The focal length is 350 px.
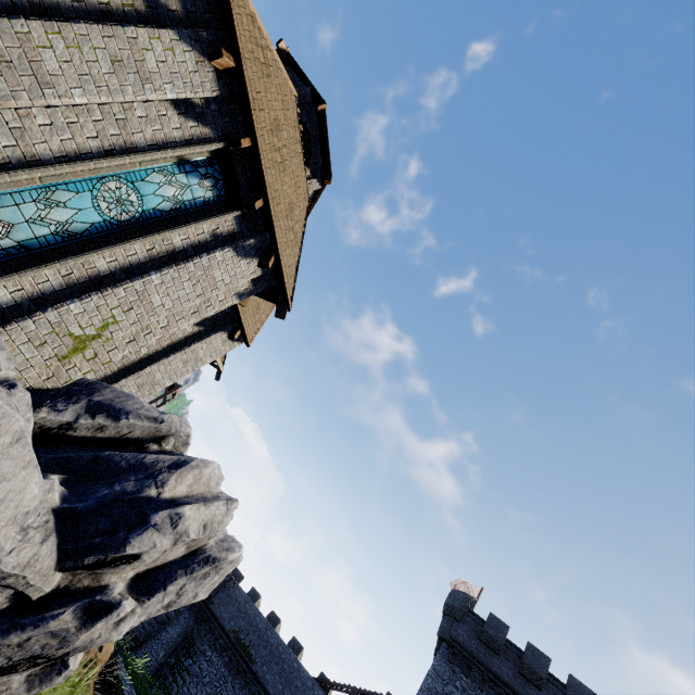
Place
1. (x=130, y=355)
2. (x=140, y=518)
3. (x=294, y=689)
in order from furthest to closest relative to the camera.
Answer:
(x=294, y=689), (x=130, y=355), (x=140, y=518)

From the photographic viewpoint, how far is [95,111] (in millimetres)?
5805

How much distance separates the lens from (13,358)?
19.4 feet

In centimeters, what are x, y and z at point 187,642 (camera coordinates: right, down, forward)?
(-1276, 2348, 2767)

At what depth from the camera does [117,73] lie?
570 centimetres

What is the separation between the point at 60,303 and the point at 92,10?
4662mm

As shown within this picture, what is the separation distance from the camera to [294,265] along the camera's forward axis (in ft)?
33.8

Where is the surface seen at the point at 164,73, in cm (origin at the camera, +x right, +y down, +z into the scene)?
(-325, -487, 617)

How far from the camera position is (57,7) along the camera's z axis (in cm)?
511

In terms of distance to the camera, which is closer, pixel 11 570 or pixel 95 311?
pixel 11 570

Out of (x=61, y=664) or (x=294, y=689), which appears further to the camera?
(x=294, y=689)

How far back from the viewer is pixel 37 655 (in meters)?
5.67

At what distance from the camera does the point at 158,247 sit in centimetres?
722

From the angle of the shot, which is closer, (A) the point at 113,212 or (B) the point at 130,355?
(A) the point at 113,212

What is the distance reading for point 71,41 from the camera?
17.0 ft

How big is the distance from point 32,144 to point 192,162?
2.66m

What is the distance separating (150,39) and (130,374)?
8209 mm

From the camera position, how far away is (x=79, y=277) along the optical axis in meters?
6.39

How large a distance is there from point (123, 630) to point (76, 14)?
10.5 metres

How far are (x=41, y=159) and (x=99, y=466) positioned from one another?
5416 millimetres

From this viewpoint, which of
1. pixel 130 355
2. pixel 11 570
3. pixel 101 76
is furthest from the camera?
pixel 130 355

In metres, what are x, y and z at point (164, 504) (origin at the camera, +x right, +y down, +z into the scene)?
(-3.66, 3.14, 6.95)

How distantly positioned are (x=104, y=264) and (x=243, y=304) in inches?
163
